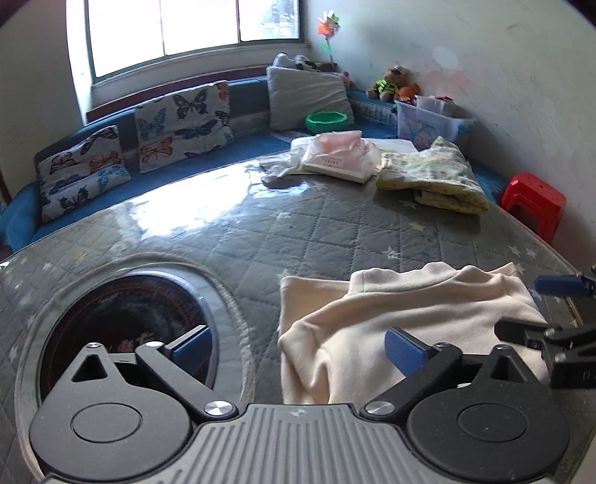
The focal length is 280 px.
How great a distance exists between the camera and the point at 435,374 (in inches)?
2.90

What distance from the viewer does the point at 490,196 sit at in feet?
3.365

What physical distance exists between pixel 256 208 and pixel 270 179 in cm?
9.1

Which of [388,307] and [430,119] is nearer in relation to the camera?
[388,307]

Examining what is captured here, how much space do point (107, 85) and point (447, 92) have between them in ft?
8.456

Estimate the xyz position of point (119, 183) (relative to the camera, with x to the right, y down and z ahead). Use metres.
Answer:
(-1.027, -0.448, 1.289)

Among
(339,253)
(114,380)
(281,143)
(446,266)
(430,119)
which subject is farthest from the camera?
(281,143)

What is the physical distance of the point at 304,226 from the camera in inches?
14.30

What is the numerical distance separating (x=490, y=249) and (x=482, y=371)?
12.99 inches

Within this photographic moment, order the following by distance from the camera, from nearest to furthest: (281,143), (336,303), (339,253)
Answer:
1. (336,303)
2. (339,253)
3. (281,143)

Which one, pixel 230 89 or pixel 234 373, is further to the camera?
pixel 230 89

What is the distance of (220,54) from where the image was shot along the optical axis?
188.6cm

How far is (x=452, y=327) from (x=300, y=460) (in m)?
0.220

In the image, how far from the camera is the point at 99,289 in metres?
0.290

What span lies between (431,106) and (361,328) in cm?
152.5

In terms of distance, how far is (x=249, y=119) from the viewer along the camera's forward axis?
1.684 metres

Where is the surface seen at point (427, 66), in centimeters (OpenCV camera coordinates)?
(82.3, -126.8, 132.1)

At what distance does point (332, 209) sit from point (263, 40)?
267.5 cm

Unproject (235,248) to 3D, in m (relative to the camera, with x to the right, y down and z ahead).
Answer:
(-0.079, -0.017, 0.335)

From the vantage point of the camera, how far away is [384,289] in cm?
24.5

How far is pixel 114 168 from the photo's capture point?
130.4 cm

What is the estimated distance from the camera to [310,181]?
46.2cm

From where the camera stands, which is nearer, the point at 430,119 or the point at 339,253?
the point at 339,253
